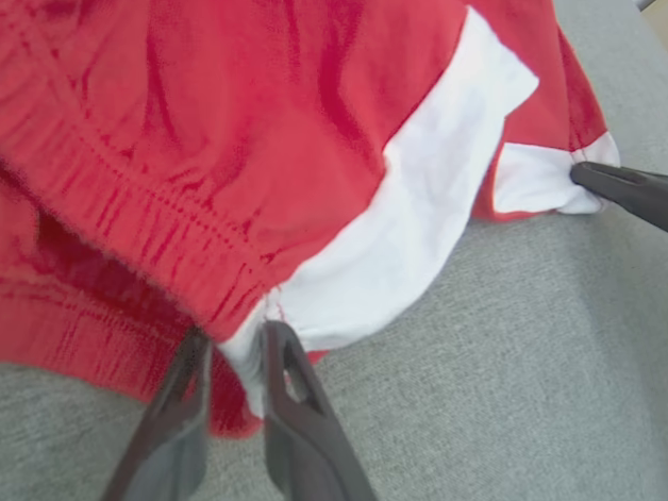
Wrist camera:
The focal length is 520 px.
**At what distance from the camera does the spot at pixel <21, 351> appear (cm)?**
Depth: 9.1 cm.

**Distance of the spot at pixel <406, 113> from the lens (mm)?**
Around 138 mm.

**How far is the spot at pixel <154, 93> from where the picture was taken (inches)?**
The camera is 4.4 in from the spot at pixel <154, 93>.

